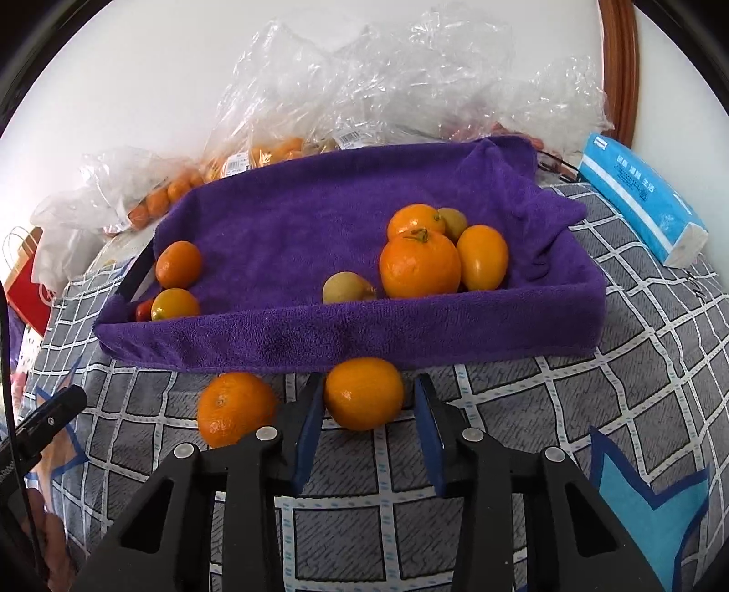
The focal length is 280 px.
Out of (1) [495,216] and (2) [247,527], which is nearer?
(2) [247,527]

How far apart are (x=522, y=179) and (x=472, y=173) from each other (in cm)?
5.8

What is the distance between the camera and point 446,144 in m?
0.235

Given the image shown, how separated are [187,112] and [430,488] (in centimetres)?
55.4

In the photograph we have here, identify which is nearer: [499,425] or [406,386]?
[499,425]

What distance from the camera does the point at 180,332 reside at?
12.1 centimetres

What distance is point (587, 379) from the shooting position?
109 mm

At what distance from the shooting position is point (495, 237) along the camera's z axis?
14.0cm

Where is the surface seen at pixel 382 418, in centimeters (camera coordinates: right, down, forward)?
(0.5, 4.2, 10.5)

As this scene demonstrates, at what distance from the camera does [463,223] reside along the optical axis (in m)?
0.168

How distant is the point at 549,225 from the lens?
140 mm

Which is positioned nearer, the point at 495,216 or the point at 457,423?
the point at 457,423

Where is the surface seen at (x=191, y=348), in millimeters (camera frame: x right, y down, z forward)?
(-94, 20, 126)

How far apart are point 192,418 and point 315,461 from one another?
0.246 ft

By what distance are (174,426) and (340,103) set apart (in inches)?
13.49

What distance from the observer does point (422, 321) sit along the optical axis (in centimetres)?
11.3

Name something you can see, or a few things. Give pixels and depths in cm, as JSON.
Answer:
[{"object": "orange", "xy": [363, 393], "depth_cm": 10.2}, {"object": "checked cloth", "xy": [592, 410], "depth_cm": 9.8}]

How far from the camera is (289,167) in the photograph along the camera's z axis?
9.80 inches
